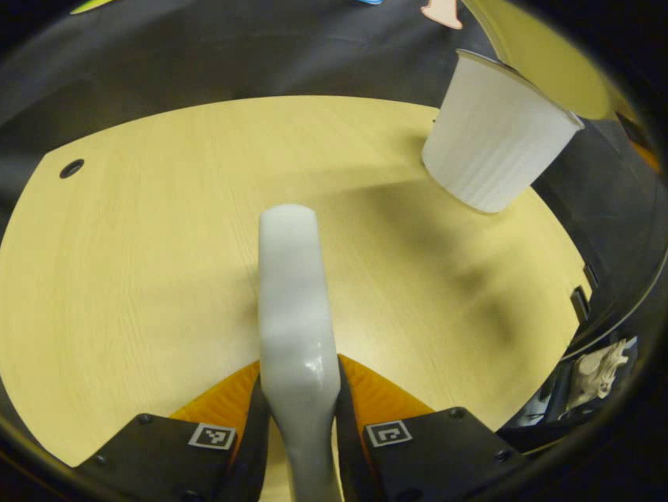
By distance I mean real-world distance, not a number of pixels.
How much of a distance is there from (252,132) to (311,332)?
0.358 m

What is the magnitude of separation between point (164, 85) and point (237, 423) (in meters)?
0.518

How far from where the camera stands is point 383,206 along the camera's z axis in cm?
31.1

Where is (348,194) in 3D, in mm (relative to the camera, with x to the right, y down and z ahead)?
(20, -80, 307)

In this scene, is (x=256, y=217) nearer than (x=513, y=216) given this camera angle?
Yes

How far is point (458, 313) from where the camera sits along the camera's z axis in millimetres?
255

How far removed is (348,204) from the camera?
29.7cm

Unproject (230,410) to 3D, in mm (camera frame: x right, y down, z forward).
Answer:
(-41, 79, 81)

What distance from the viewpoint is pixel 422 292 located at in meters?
0.258

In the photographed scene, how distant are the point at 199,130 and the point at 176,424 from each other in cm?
42.6

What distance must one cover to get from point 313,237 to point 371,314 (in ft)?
0.420

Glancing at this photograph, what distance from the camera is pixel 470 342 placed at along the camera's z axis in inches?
9.42

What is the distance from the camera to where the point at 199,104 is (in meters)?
0.354

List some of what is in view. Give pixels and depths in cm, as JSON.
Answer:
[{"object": "light wooden desk", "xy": [125, 275], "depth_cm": 18.6}, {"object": "small broom", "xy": [295, 291], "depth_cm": 12.3}]

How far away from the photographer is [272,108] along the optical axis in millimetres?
390

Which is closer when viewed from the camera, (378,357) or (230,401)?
(230,401)

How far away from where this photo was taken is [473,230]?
13.00 inches

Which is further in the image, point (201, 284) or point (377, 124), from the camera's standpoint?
point (377, 124)
